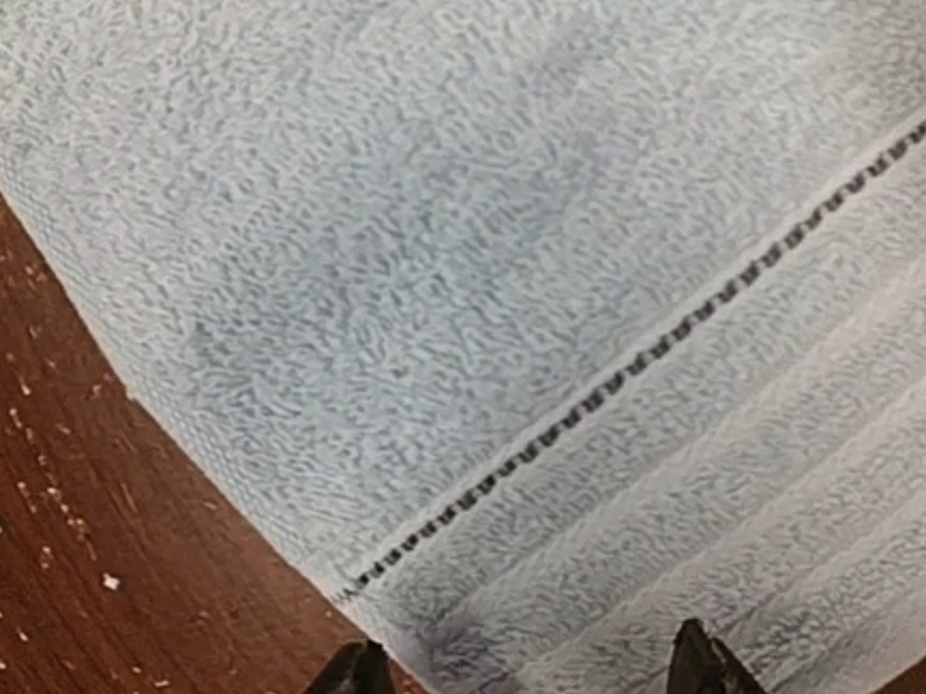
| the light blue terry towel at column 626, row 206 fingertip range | 2.6 in. |
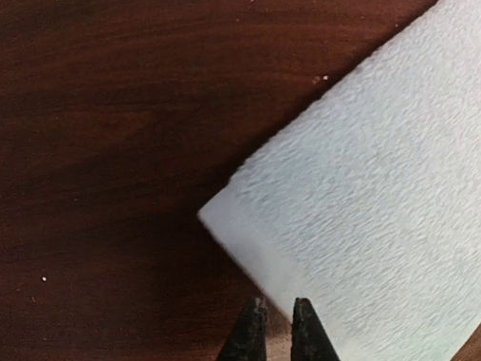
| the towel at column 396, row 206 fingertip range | 3.0 in. |
